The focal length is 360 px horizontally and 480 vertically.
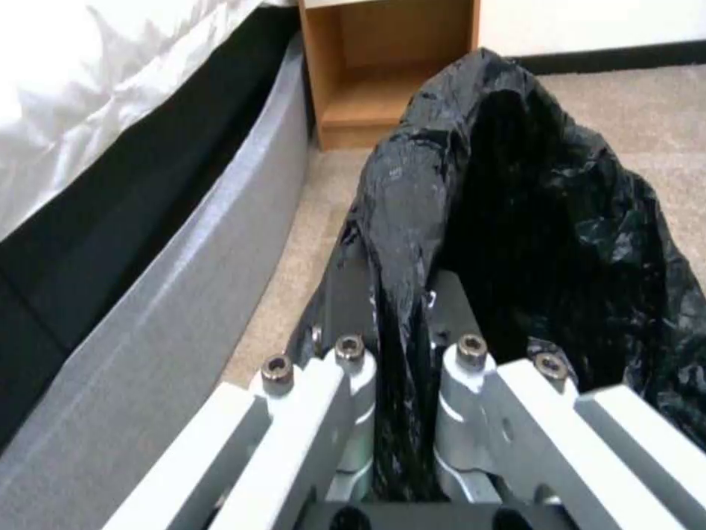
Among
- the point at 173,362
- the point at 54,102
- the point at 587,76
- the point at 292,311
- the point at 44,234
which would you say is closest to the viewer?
the point at 54,102

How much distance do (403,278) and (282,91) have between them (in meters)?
0.784

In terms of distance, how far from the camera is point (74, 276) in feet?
1.314

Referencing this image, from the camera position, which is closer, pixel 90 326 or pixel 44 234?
pixel 44 234

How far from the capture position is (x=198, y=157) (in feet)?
1.875

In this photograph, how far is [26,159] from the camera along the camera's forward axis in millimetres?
304

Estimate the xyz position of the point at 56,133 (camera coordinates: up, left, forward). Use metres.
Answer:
(0.090, 0.271, 0.328)

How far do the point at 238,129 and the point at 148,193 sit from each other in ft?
0.786

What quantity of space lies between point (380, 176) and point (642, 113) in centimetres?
107.8

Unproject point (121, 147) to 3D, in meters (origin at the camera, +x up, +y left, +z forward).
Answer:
(0.107, 0.280, 0.436)

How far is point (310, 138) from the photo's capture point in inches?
40.80

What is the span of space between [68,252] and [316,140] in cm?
71.5

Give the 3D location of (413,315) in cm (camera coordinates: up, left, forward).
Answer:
(-1.0, -1.7, 10.1)

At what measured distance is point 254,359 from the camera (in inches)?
24.00

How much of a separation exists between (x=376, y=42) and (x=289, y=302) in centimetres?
74.4

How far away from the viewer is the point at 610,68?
1.038 metres

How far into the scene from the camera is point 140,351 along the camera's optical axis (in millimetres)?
450

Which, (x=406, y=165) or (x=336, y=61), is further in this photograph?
(x=336, y=61)

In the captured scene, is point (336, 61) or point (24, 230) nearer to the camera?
point (24, 230)

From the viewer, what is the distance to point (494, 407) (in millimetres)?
80

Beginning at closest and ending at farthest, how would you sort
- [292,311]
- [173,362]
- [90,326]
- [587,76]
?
[90,326], [173,362], [292,311], [587,76]

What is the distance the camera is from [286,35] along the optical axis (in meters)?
0.877

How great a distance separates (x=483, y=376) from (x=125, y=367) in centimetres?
46.8
